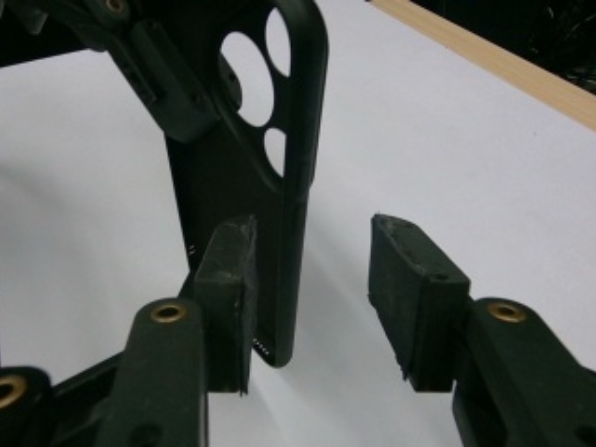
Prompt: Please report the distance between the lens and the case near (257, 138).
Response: about 13.3 cm

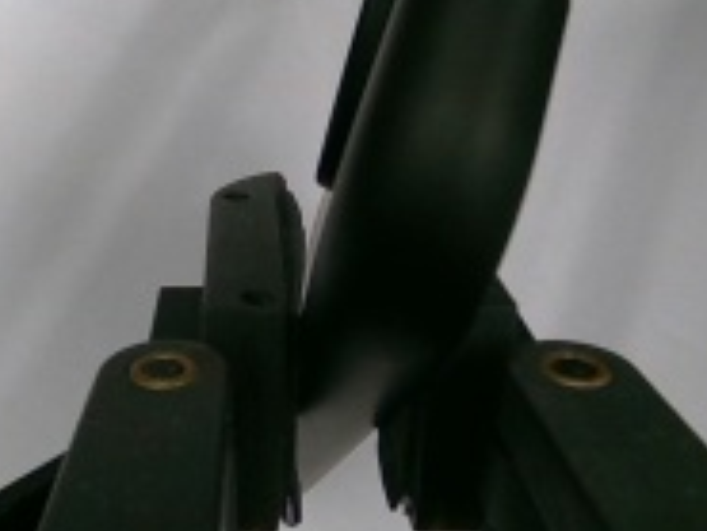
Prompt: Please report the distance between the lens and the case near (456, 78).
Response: about 6.5 cm

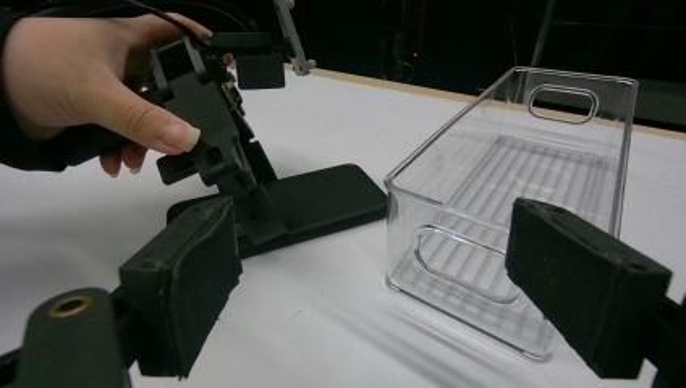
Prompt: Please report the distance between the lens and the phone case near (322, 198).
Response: about 27.8 cm

